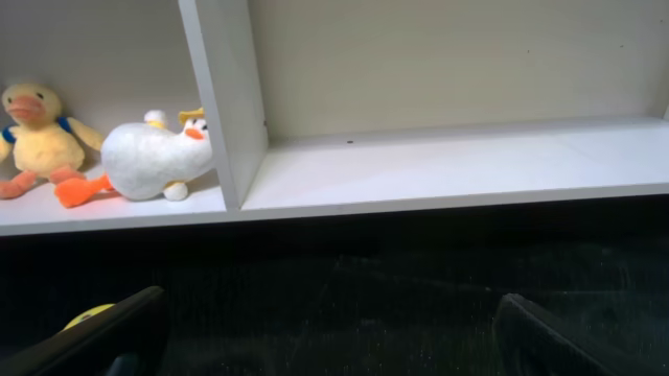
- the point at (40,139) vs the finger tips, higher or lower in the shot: higher
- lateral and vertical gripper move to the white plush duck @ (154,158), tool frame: left 16.9 centimeters, down 4.8 centimeters
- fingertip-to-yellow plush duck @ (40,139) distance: 43.9 centimeters
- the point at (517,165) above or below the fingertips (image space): above
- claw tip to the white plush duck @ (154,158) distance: 27.7 centimeters
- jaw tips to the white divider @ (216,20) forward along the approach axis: 24.6 centimeters
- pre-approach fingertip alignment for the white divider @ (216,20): left 10.2 centimeters, up 6.5 centimeters
